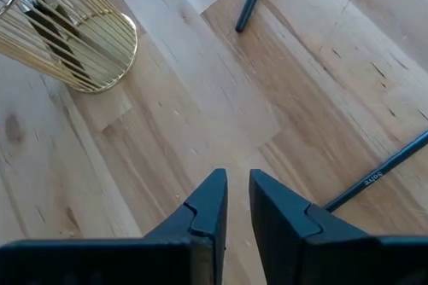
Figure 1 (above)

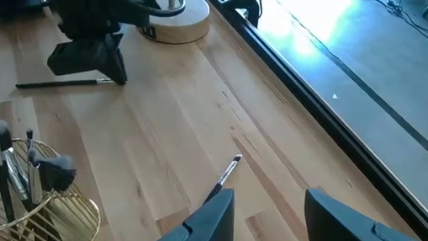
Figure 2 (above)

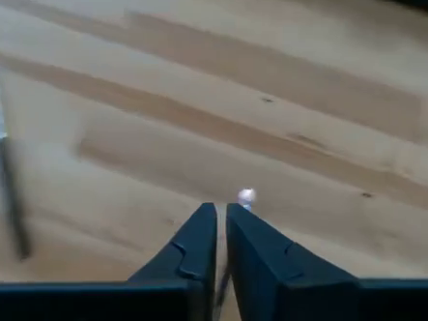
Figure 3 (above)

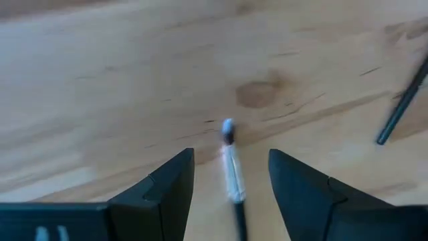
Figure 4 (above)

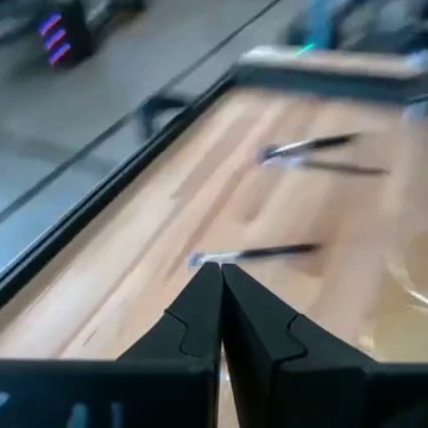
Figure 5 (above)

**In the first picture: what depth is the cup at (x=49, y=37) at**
About 17.7 centimetres.

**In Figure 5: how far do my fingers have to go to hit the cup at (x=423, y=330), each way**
Right 18.4 centimetres / down 14.3 centimetres / forward 17.2 centimetres.

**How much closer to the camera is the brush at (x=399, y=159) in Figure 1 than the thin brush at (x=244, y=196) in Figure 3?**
5.4 centimetres.

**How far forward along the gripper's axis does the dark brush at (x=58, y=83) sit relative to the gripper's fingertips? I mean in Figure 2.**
About 31.4 centimetres.

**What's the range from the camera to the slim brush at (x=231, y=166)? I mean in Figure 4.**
About 13.9 centimetres.

